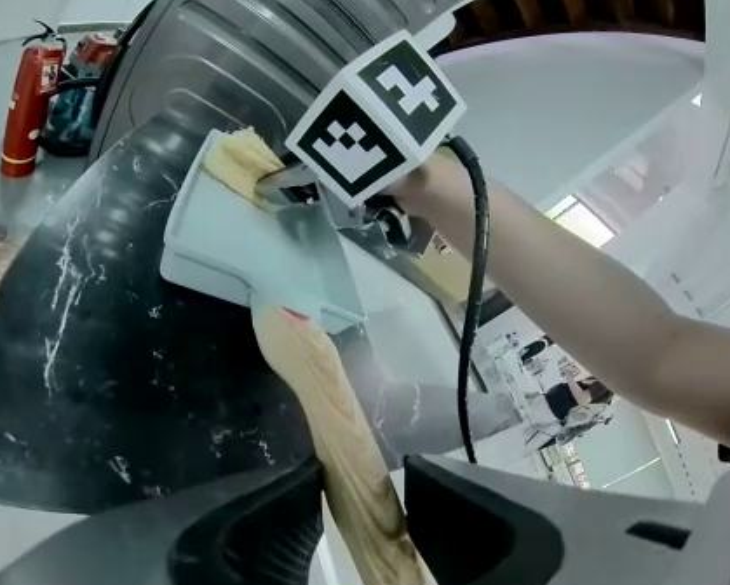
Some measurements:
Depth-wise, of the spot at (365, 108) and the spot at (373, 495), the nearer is the spot at (373, 495).
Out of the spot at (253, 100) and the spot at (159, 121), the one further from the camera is the spot at (253, 100).
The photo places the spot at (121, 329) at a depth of 0.101 meters.
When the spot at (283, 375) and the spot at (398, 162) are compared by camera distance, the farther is the spot at (398, 162).
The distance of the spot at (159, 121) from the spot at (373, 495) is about 0.410 meters.
